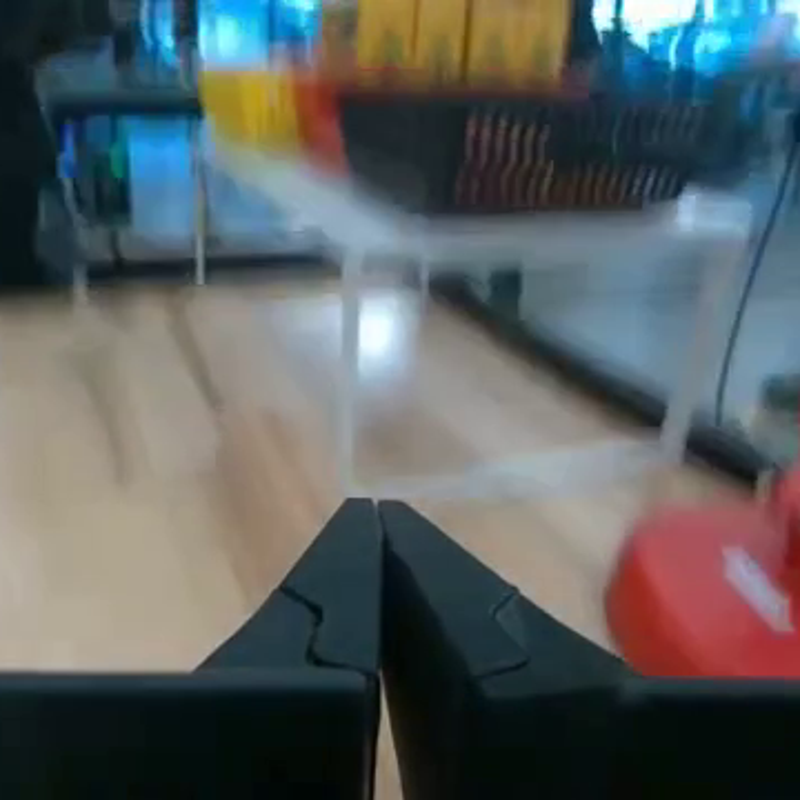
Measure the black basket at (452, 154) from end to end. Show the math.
True size ~ 17.4 cm
Edge pixels: (348, 151), (732, 162)
Size in pixels = sqrt((732 - 348)**2 + (162 - 151)**2) = 384 px
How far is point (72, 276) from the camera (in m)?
0.62
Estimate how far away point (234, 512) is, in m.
0.35
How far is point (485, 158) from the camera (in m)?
0.28
